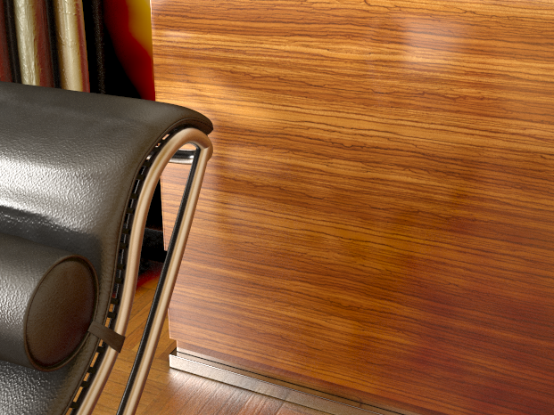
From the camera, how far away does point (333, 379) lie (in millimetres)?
1677

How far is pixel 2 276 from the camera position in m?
0.86

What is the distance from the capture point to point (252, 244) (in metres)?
1.63

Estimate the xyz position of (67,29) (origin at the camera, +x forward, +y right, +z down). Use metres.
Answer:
(1.85, -0.51, -0.43)

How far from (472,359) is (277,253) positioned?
415 millimetres

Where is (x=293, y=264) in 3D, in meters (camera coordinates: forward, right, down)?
(1.61, 0.03, 0.11)

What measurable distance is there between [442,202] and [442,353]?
1.01 feet

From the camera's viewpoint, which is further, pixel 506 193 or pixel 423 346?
pixel 423 346

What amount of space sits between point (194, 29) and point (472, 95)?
539 mm

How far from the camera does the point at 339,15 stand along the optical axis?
4.45ft

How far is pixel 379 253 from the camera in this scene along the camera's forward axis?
4.97 feet

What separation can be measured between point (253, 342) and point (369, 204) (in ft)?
1.44

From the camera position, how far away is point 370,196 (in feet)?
4.84

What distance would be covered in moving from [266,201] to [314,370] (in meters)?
0.38

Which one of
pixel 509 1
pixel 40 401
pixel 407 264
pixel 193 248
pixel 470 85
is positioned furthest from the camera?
pixel 193 248

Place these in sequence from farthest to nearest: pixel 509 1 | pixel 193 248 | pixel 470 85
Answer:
pixel 193 248 > pixel 470 85 > pixel 509 1

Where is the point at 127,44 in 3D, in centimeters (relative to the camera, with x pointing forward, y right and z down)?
(210, -41, -44)

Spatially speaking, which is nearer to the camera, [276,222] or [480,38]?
[480,38]

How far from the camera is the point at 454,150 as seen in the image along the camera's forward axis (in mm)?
1372

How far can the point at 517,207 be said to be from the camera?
1.37 metres

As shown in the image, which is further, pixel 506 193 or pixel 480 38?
pixel 506 193

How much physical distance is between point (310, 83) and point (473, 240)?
0.40 m

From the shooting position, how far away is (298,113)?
1.47 metres
